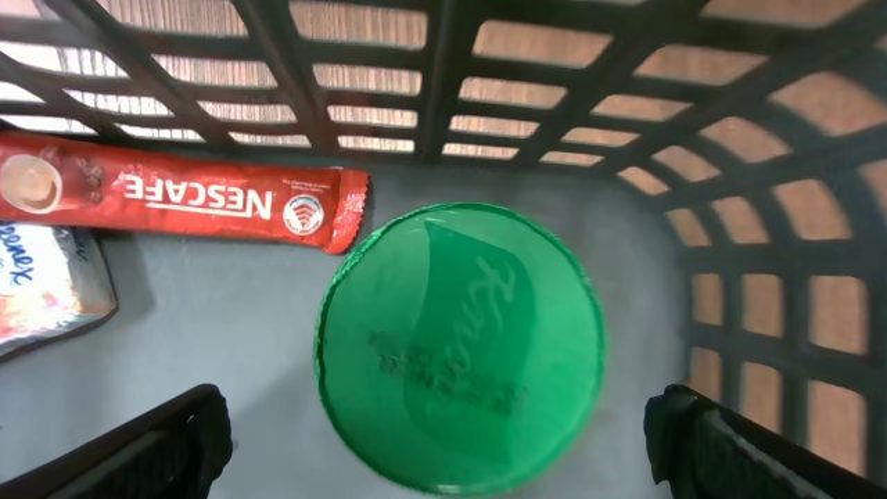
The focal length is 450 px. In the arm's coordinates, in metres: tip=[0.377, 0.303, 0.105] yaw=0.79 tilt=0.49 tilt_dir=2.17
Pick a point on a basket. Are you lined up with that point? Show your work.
Basket: at (458, 69)
Going straight down, the gripper lands at: (438, 404)
Error right in the image ≈ 0.004 m
Error up in the image ≈ 0.076 m
Image right, in the arm's axes = (cos(yaw), sin(yaw)) = (cos(0.79), sin(0.79)) = (0.704, 0.710)
Image up, in the arm's axes = (-sin(yaw), cos(yaw)) = (-0.710, 0.704)
Move = error right × image right + error up × image up = 0.004 × (0.704, 0.710) + 0.076 × (-0.710, 0.704) = (-0.051, 0.056) m
Goal = tip + move = (0.377, 0.303) + (-0.051, 0.056) = (0.326, 0.359) m
Distance to move = √((-0.051)² + 0.056²) = 0.076 m
Lined up (within 0.02 m)? 0.076 ≥ 0.02, so no
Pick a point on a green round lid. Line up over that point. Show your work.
Green round lid: at (460, 345)
Going straight down, the gripper lands at: (438, 404)
Error right in the image ≈ 0.004 m
Error up in the image ≈ 0.013 m
Image right, in the arm's axes = (cos(yaw), sin(yaw)) = (cos(0.79), sin(0.79)) = (0.704, 0.710)
Image up, in the arm's axes = (-sin(yaw), cos(yaw)) = (-0.710, 0.704)
Move = error right × image right + error up × image up = 0.004 × (0.704, 0.710) + 0.013 × (-0.710, 0.704) = (-0.006, 0.012) m
Goal = tip + move = (0.377, 0.303) + (-0.006, 0.012) = (0.371, 0.315) m
Distance to move = √((-0.006)² + 0.012²) = 0.013 m
Lined up before the move (within 0.02 m)? 0.013 < 0.02, so yes
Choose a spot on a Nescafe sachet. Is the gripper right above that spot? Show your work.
Nescafe sachet: at (180, 194)
Going straight down, the gripper lands at: (438, 404)
Error right in the image ≈ -0.084 m
Error up in the image ≈ 0.053 m
Image right, in the arm's axes = (cos(yaw), sin(yaw)) = (cos(0.79), sin(0.79)) = (0.704, 0.710)
Image up, in the arm's axes = (-sin(yaw), cos(yaw)) = (-0.710, 0.704)
Move = error right × image right + error up × image up = -0.084 × (0.704, 0.710) + 0.053 × (-0.710, 0.704) = (-0.097, -0.022) m
Goal = tip + move = (0.377, 0.303) + (-0.097, -0.022) = (0.280, 0.281) m
Distance to move = √((-0.097)² + (-0.022)²) = 0.099 m
Lined up (within 0.02 m)? 0.099 ≥ 0.02, so no
